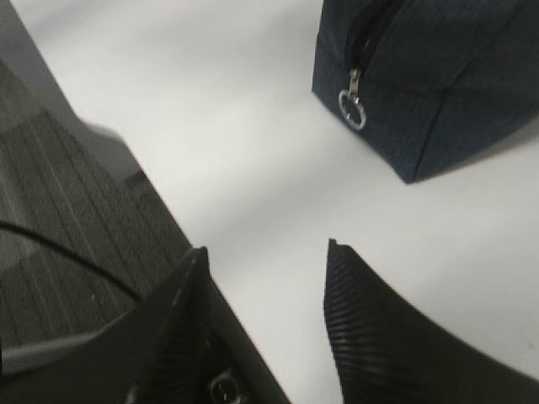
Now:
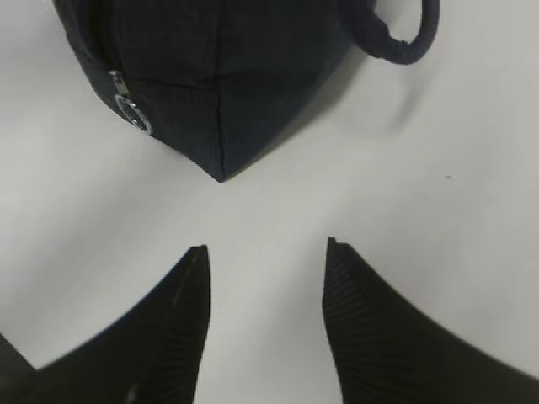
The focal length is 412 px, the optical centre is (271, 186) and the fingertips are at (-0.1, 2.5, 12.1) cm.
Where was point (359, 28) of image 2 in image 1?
out of view
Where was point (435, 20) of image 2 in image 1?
out of view
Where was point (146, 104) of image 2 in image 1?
[369, 102]
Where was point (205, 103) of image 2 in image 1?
[424, 111]
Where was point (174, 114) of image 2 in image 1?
[391, 116]
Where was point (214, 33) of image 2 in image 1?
[475, 53]
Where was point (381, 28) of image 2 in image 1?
out of view
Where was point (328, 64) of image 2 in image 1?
out of view
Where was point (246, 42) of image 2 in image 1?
[498, 65]
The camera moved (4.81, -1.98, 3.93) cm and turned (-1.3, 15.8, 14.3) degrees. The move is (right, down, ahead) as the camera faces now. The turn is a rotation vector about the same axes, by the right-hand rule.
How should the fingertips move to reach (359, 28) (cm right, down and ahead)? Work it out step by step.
In image 1: out of view, so can't triangulate
Depth by eye ≈ 19.3 cm
Right of the camera = (x − centre x) × depth ÷ focal length = (359 − 271) × 19.3 ÷ 412 = 4.1 cm
Down from the camera = (y − centre y) × depth ÷ focal length = (28 − 186) × 19.3 ÷ 412 = -7.4 cm
From the fingertips = (right, down, depth) − fingertips = (4.1, -7.4, 19.3) − (-0.1, 2.5, 12.1) = (4.2, -9.9, 7.2) cm
Would the fingertips close on that exact spot? no
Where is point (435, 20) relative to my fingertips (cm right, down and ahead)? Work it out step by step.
In image 1: out of view, so can't triangulate
Depth by eye ≈ 23.2 cm
Right of the camera = (x − centre x) × depth ÷ focal length = (435 − 271) × 23.2 ÷ 412 = 9.2 cm
Down from the camera = (y − centre y) × depth ÷ focal length = (20 − 186) × 23.2 ÷ 412 = -9.3 cm
From the fingertips = (right, down, depth) − fingertips = (9.2, -9.3, 23.2) − (-0.1, 2.5, 12.1) = (9.3, -11.8, 11.1) cm
Would the fingertips close on that exact spot? no
